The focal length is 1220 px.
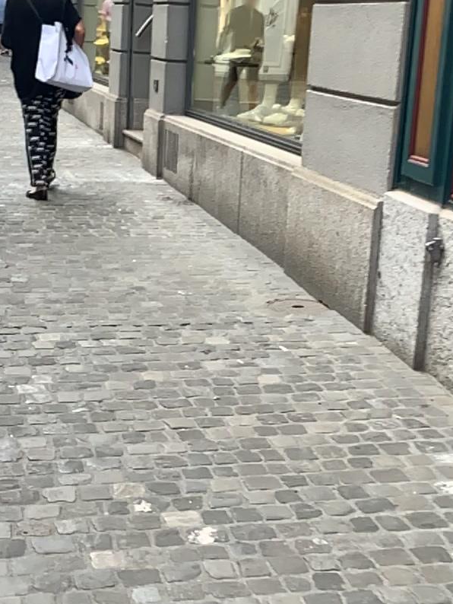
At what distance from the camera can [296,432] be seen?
3838 millimetres

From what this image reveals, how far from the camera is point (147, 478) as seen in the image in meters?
3.42

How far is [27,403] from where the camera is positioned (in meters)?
3.98

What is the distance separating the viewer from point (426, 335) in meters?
4.48

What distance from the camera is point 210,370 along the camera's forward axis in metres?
4.43

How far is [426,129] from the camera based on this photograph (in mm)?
4410

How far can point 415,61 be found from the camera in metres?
4.42
